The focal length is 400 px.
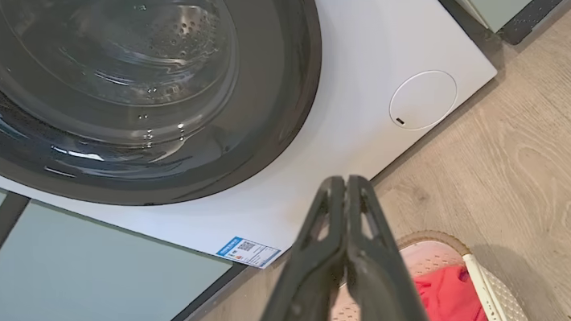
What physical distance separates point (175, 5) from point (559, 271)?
0.56m

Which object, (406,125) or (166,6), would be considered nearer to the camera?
(166,6)

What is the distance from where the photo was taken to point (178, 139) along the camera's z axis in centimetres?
60.4

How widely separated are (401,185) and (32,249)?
647mm

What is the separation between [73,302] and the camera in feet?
2.89

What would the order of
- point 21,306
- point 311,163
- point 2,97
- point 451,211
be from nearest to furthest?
point 2,97 → point 451,211 → point 311,163 → point 21,306

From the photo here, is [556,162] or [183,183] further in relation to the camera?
[183,183]

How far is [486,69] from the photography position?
1.878 feet

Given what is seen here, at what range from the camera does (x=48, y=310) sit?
0.89 m

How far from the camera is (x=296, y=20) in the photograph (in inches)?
17.83

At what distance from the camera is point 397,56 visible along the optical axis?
0.54 metres

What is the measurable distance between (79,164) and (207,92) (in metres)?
0.20

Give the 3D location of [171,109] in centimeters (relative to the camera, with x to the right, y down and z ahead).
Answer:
(-16.1, -7.4, 58.8)

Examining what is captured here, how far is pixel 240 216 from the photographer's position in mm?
742

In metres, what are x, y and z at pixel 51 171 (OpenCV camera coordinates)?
(-0.320, 0.014, 0.589)

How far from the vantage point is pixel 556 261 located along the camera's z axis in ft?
1.47

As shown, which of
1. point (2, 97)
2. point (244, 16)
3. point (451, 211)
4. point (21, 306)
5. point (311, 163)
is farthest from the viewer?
point (21, 306)

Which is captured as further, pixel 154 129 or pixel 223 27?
pixel 154 129

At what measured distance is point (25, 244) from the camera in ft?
2.42

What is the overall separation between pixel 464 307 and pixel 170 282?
63.3 centimetres

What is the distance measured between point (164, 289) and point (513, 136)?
2.450 ft

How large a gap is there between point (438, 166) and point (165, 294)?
25.04 inches

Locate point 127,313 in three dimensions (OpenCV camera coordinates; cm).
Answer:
(-34.0, 33.0, 94.2)
